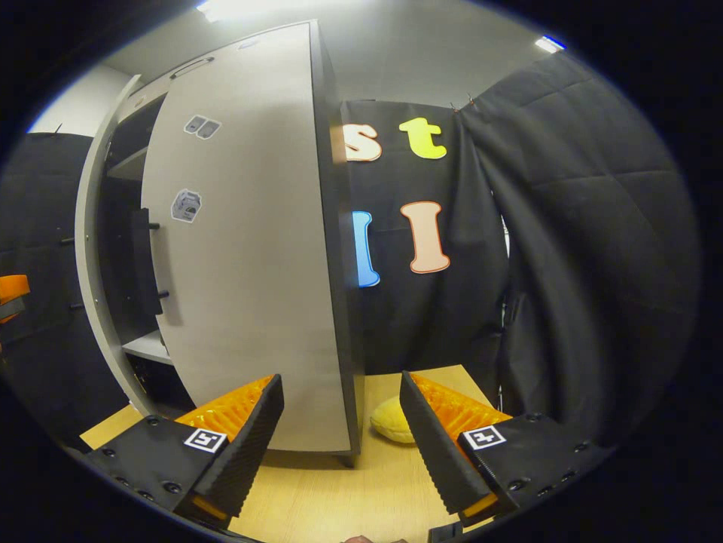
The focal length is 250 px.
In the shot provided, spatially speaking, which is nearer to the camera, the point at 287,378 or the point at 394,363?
the point at 287,378

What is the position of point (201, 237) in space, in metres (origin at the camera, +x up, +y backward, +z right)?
(0.047, -0.231, -0.183)

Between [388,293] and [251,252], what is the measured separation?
28.07 inches

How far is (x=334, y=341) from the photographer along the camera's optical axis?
28.1 centimetres

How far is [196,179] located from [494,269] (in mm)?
1017

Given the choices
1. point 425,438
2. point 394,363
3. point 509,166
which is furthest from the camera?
point 394,363

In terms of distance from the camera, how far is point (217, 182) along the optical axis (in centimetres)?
22.4

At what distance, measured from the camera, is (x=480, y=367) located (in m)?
0.921

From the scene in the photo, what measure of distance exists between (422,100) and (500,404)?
5.638 feet

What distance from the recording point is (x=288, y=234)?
0.832 ft

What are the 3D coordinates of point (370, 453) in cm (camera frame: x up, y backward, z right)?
(-46.5, -39.7, 3.4)

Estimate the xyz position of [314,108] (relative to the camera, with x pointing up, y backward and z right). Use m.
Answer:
(0.228, -0.229, -0.052)

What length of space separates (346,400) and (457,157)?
45.17 inches

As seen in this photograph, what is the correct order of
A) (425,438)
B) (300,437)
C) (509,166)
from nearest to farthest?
1. (425,438)
2. (300,437)
3. (509,166)

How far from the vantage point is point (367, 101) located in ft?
2.881

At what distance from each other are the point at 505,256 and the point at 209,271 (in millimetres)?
1015

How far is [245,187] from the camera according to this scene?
0.233m

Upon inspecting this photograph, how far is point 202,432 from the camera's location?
0.190ft

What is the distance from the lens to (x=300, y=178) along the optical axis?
24.5cm

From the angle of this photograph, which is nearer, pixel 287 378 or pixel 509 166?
pixel 287 378

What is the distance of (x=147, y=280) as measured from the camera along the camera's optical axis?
0.193 metres

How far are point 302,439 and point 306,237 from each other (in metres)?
0.369
